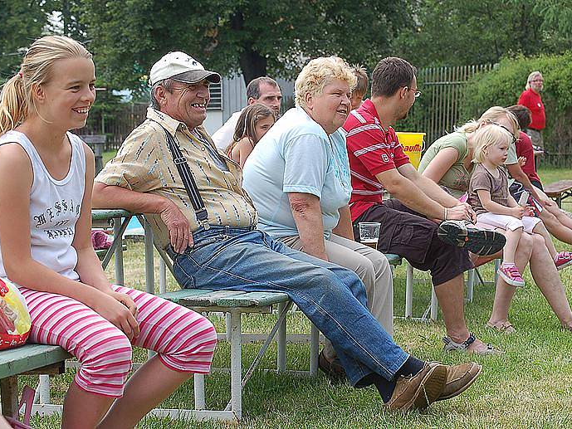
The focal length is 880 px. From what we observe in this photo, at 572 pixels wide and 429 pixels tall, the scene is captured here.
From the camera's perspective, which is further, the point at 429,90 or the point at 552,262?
the point at 429,90

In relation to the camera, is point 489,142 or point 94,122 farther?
point 94,122

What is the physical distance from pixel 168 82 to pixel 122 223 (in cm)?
77

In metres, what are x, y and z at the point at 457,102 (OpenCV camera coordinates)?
(4.28, -2.81, 22.10)

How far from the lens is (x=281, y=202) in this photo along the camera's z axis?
415 cm

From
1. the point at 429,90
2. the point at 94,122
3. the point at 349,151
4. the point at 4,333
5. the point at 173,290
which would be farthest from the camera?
the point at 94,122

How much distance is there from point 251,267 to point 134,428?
88cm

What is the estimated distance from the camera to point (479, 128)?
594cm

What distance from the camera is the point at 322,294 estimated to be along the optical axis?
344cm

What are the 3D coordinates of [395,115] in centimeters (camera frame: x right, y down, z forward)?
(62, -56, 502)

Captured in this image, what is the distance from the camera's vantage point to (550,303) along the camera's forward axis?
5294 mm

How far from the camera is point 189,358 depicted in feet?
9.29

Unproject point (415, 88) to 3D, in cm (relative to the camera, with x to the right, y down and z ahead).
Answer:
(74, -72, 507)

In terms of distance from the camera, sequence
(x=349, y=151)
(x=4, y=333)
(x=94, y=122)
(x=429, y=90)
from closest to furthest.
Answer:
(x=4, y=333), (x=349, y=151), (x=429, y=90), (x=94, y=122)

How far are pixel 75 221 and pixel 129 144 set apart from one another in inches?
28.3

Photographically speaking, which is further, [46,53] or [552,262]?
[552,262]

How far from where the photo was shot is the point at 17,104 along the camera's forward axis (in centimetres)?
277

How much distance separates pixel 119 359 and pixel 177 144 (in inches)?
49.0

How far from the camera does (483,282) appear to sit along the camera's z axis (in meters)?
6.95

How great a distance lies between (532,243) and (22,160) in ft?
11.7

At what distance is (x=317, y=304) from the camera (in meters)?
3.45

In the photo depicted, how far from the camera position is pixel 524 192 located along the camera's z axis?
22.2 ft

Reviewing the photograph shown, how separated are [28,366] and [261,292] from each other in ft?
3.86
